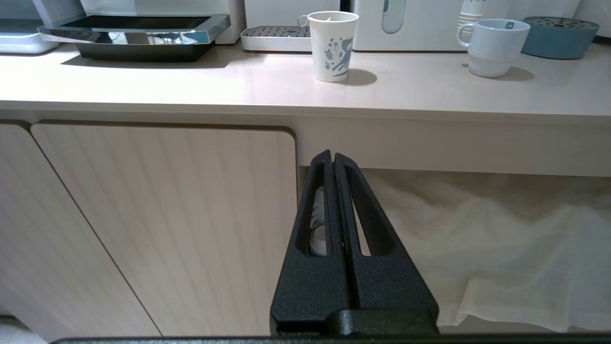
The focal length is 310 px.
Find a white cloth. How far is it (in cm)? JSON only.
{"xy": [503, 233], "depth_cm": 68.2}
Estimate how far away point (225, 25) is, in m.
0.59
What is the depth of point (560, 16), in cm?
63.1
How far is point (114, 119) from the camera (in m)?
0.46
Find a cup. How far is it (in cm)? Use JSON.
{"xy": [499, 35], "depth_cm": 45.6}
